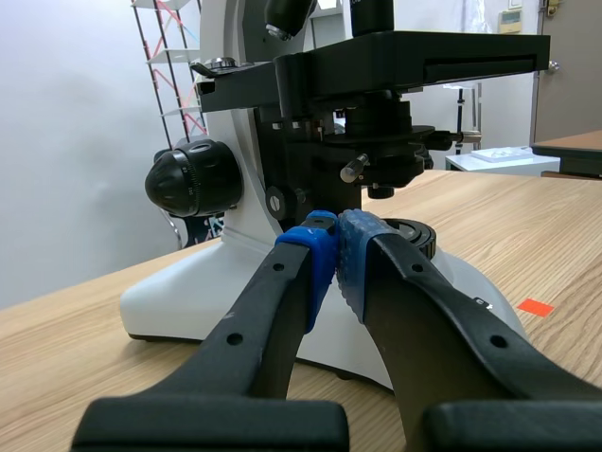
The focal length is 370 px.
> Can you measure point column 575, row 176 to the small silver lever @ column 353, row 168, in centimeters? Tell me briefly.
Estimated: 95.5 centimetres.
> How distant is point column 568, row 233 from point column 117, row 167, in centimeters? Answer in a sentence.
I get 127.6 centimetres.
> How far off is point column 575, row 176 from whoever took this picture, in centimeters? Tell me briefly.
87.1 centimetres from the camera.
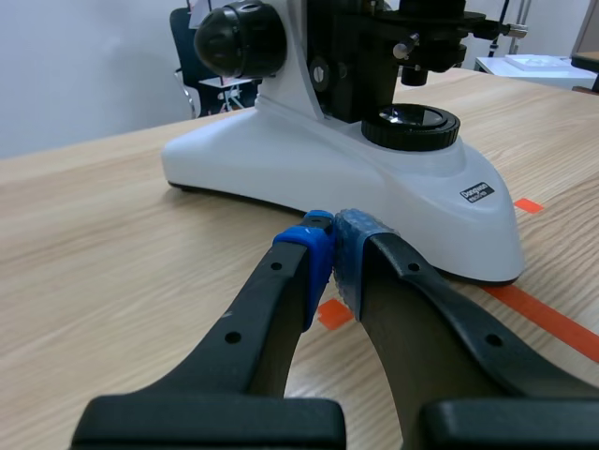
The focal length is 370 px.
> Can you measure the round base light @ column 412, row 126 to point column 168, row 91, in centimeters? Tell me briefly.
Estimated: 130.4 centimetres.
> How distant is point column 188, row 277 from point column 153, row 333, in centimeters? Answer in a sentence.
I get 4.8 centimetres.
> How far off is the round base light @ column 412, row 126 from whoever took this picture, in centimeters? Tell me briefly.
23.7 centimetres from the camera.
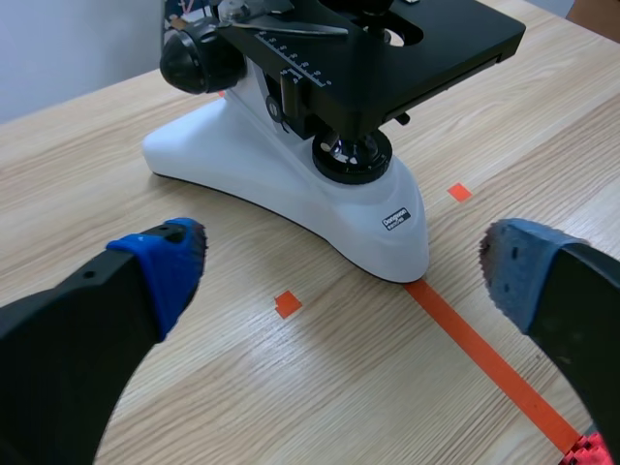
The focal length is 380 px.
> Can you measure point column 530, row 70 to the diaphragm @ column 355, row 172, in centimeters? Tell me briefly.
Estimated: 39.9 centimetres.
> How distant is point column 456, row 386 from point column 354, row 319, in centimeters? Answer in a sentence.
I get 9.2 centimetres.
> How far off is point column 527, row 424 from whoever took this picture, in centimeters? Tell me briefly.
27.1 centimetres from the camera.
